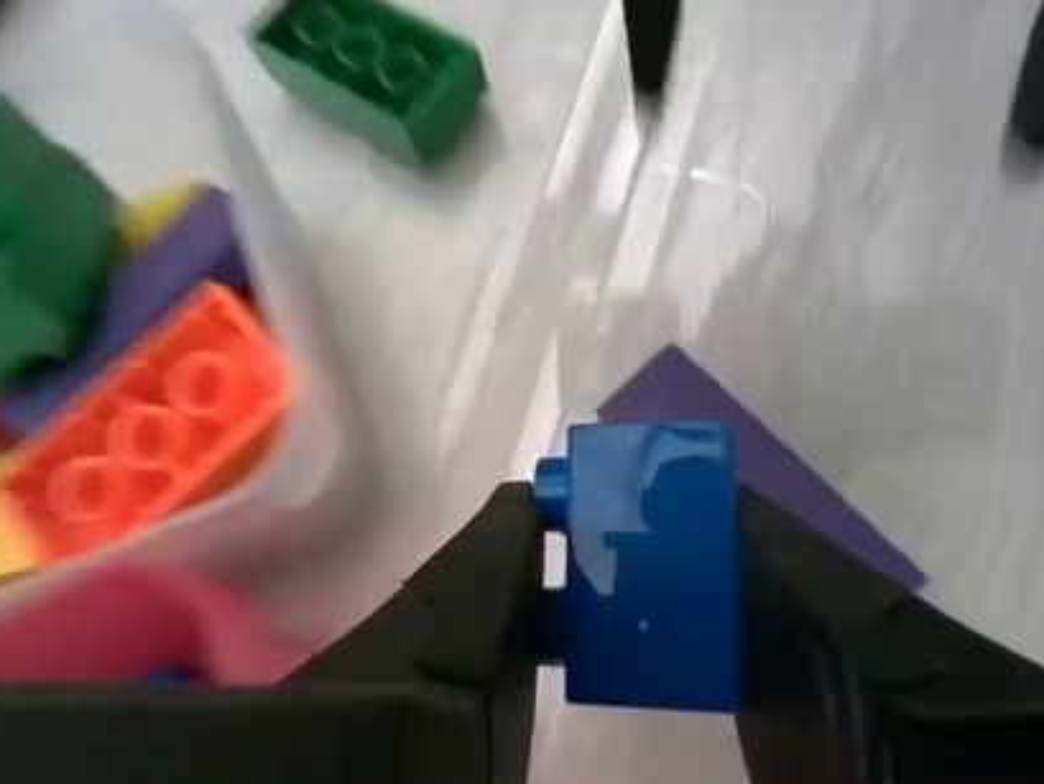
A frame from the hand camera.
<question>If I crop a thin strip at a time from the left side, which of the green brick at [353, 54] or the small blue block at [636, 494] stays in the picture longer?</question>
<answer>The small blue block.</answer>
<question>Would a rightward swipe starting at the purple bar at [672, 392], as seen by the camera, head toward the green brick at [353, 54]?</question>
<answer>No.</answer>
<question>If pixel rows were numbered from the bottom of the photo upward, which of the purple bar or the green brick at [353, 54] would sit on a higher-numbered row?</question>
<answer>The green brick.</answer>
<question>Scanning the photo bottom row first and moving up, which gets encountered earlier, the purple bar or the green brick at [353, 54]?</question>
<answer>The purple bar.</answer>
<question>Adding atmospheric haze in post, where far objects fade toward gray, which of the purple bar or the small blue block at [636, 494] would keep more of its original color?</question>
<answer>The small blue block.</answer>
